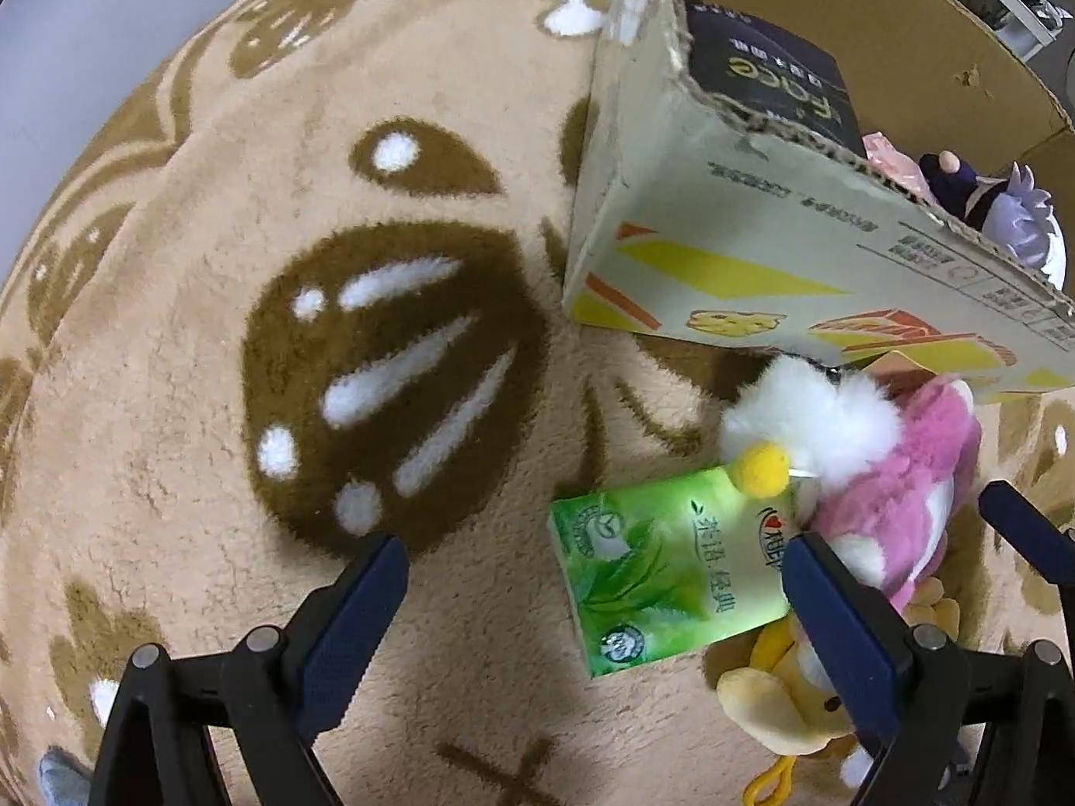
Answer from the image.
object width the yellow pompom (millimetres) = 17
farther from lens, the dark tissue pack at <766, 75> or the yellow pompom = yellow pompom
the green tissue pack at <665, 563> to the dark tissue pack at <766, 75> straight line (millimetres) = 126
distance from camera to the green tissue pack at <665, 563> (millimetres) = 126
